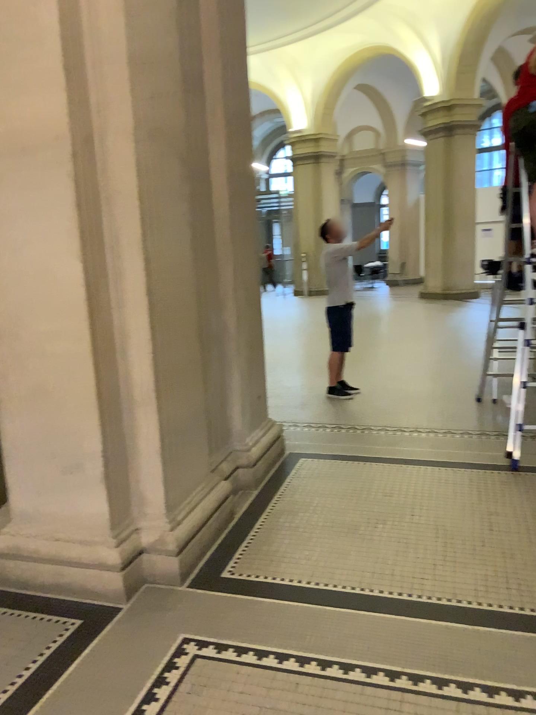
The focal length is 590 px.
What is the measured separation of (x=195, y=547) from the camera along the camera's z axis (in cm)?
294

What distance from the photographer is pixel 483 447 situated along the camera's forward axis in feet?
13.8

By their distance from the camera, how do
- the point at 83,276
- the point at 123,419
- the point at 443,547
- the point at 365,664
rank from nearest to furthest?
the point at 365,664 < the point at 83,276 < the point at 123,419 < the point at 443,547

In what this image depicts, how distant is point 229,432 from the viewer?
3645 millimetres

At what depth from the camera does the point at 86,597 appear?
261cm

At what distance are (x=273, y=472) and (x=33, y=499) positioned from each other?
1.70 meters

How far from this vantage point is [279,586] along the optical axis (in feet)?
8.65

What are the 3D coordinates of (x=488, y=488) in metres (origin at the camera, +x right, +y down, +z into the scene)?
(1.31, 0.79, 3.53)

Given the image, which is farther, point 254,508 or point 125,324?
point 254,508

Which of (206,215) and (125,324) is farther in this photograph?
(206,215)

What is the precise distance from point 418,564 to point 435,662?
0.65 m

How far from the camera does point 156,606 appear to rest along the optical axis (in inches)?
100

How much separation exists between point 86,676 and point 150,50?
2502 millimetres

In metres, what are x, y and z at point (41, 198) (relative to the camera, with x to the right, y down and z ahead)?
(-0.93, -0.64, 2.44)

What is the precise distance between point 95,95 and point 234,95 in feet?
4.53

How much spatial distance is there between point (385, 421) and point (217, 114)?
8.83 feet

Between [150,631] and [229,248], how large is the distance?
2167mm

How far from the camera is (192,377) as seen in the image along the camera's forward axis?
3051 mm

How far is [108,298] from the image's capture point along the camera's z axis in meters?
2.61

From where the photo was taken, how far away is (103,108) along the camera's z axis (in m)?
2.50

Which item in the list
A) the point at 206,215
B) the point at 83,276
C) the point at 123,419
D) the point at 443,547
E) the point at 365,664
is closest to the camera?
the point at 365,664

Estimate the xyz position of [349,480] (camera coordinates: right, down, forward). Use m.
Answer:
(0.51, 0.79, 3.77)

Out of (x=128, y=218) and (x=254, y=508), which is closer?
(x=128, y=218)
